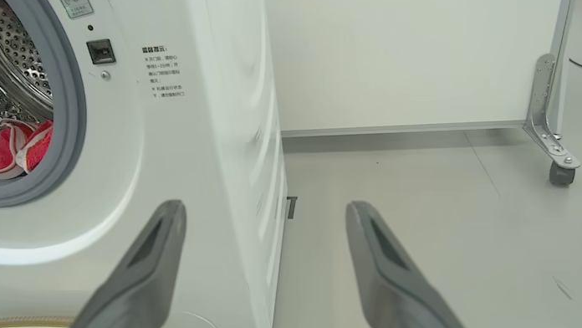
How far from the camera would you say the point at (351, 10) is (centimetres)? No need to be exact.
80 centimetres

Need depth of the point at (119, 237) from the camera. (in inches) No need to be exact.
16 inches

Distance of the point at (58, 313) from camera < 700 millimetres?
yes

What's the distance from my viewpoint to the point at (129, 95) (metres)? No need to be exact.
0.33 metres

